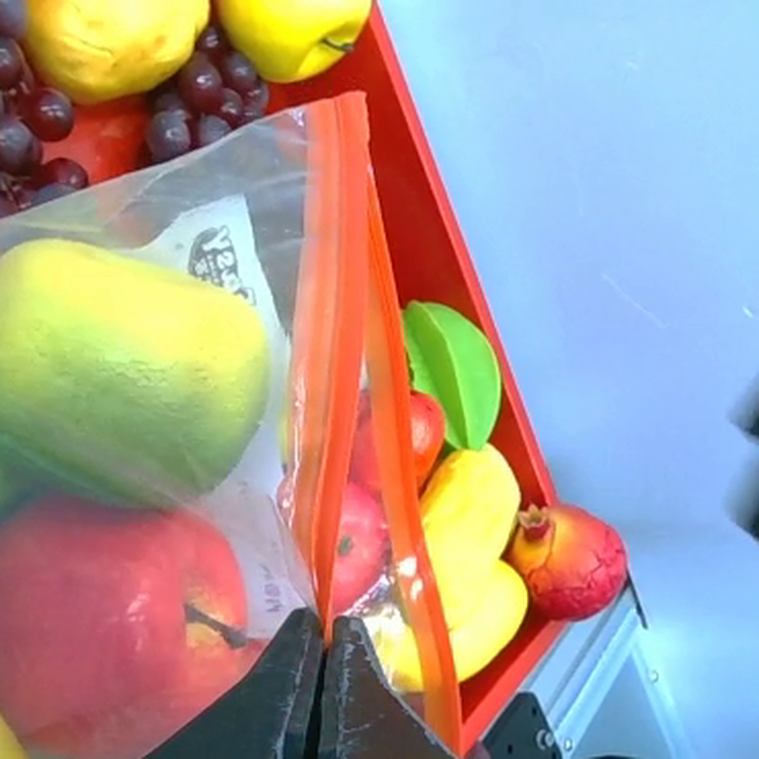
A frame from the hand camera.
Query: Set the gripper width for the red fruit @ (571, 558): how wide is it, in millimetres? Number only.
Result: 58
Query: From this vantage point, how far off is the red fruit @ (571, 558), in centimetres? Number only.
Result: 44.2
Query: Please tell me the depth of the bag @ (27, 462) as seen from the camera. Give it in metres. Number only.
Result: 0.185
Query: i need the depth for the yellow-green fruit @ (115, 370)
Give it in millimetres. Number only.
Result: 173
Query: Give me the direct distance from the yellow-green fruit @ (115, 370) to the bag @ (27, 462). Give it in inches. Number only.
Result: 1.3
